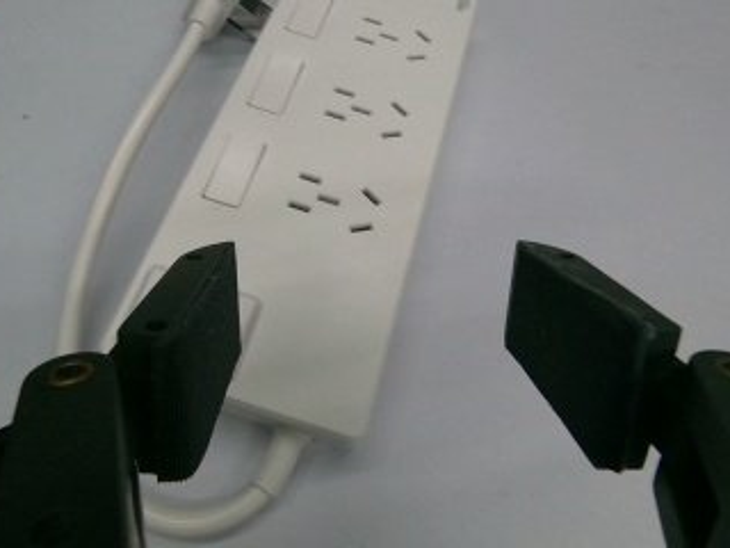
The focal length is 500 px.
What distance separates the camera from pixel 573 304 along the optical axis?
0.288ft

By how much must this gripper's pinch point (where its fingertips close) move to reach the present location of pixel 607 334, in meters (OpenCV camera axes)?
(0.034, 0.008, -0.032)

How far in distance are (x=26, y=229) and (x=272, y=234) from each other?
97 millimetres

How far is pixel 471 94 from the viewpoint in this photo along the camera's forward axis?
0.777 ft

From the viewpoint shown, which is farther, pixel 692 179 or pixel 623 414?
pixel 692 179

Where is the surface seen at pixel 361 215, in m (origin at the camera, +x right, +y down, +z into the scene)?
(-0.001, -0.020, 0.175)

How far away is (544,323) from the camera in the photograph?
9.5 centimetres

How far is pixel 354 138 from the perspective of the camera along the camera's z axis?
18.8 cm

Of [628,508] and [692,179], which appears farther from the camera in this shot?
[692,179]

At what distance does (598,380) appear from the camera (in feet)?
0.269

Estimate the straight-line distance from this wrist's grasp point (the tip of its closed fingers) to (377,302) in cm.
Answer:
5.2

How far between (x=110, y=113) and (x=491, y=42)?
18.5cm

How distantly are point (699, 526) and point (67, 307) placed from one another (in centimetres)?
16.8

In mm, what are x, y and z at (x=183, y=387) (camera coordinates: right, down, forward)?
(-27, 17, 73)

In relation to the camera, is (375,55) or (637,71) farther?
(637,71)

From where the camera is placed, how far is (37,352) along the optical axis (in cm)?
16.4

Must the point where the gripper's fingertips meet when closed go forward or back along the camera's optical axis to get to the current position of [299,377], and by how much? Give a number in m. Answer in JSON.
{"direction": "forward", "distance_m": 0.039}

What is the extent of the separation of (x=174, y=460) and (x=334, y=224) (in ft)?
0.362

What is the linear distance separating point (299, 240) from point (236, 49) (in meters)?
0.116

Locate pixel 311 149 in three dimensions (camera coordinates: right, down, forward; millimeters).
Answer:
(-20, -46, 183)

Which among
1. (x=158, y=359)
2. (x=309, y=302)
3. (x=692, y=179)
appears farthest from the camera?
(x=692, y=179)

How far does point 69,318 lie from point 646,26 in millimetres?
314

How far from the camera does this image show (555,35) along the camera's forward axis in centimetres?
26.1

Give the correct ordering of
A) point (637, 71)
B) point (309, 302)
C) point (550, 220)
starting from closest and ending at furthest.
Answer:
point (309, 302)
point (550, 220)
point (637, 71)

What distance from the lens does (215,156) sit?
17.6 centimetres

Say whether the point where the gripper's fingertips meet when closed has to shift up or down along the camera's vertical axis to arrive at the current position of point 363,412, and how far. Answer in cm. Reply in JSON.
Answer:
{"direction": "down", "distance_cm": 4.0}

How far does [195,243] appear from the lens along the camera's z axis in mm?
162
